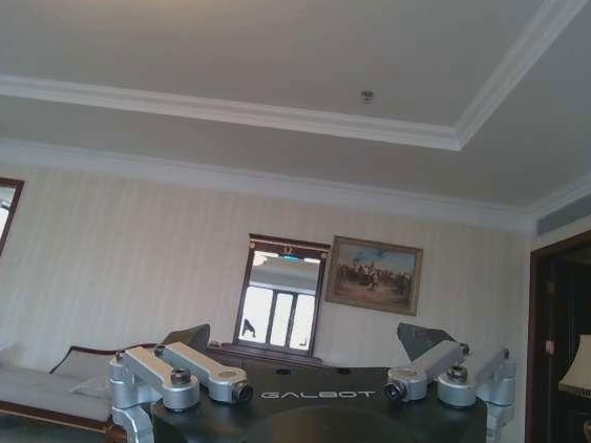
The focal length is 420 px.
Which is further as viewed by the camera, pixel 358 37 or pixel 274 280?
pixel 274 280

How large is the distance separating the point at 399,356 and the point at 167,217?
242.2 centimetres

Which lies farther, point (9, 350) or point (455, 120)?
point (9, 350)

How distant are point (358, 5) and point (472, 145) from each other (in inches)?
53.64

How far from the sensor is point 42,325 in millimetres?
3601

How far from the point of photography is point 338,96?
108.43 inches

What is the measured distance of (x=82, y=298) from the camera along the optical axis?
12.033 feet

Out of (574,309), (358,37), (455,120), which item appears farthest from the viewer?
(574,309)

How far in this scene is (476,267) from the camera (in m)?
3.72

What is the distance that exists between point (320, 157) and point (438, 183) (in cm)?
102.9

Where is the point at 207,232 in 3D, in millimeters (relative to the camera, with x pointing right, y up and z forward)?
(-820, -103, 3826)

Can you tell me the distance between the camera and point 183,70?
2707 millimetres

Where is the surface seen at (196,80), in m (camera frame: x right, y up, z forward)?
(-0.664, 0.948, 2.792)

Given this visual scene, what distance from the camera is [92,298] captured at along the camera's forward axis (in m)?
3.67

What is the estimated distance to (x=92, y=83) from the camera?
3.00m

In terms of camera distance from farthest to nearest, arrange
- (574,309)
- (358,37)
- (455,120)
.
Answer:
(574,309) > (455,120) > (358,37)

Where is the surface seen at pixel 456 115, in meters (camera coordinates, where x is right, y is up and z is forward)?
(1.061, 0.697, 2.792)

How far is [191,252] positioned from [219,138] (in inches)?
44.07

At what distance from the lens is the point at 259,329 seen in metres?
3.57

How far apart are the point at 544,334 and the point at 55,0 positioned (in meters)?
4.14

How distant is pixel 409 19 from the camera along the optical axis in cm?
204.8

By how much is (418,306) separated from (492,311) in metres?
0.64
